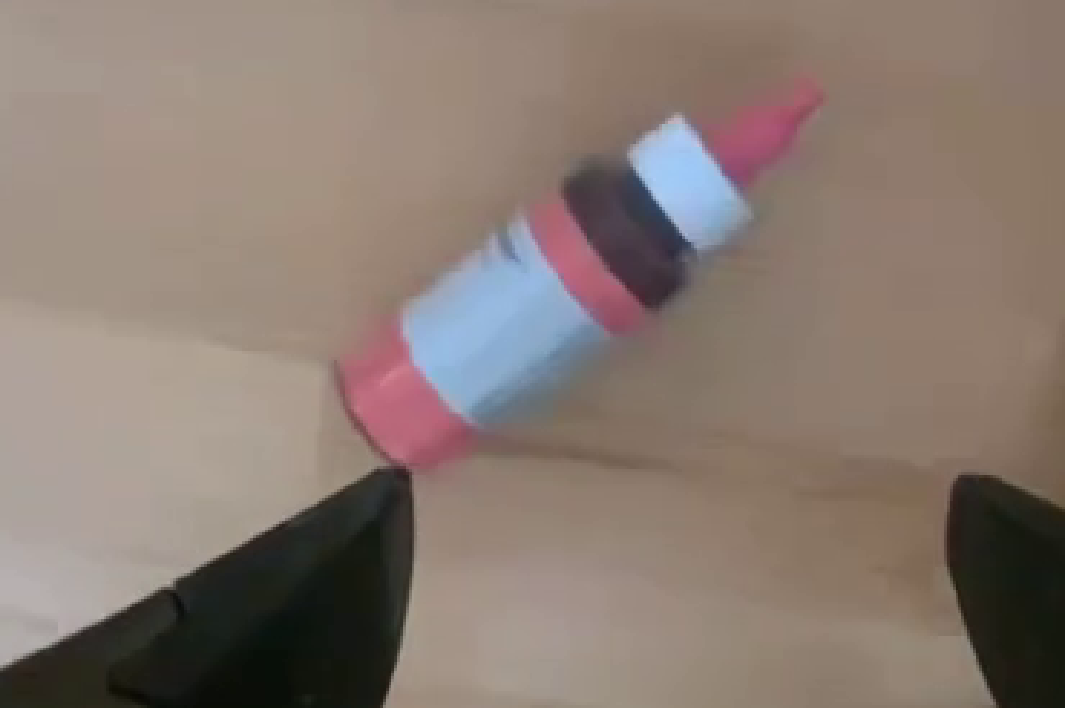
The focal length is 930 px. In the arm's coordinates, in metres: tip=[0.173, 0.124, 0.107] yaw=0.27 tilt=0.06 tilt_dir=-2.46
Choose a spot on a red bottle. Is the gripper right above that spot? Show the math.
Red bottle: pixel (551, 277)
Where the gripper would land: (682, 266)
Gap right in the picture: about -0.027 m
Gap up in the picture: about -0.002 m
Picture right, in the arm's axes = (cos(yaw), sin(yaw)) = (cos(0.27), sin(0.27)) = (0.964, 0.267)
Picture up, in the arm's axes = (-sin(yaw), cos(yaw)) = (-0.267, 0.964)
Move = gap right * picture right + gap up * picture up = -0.027 * (0.964, 0.267) + (-0.002) * (-0.267, 0.964) = (-0.025, -0.009) m
New position = tip + move = (0.173, 0.124) + (-0.025, -0.009) = (0.148, 0.115) m
Distance to move = sqrt((-0.025)^2 + (-0.009)^2) = 0.027 m
Lined up (within 0.02 m)? 0.027 >= 0.02, so no
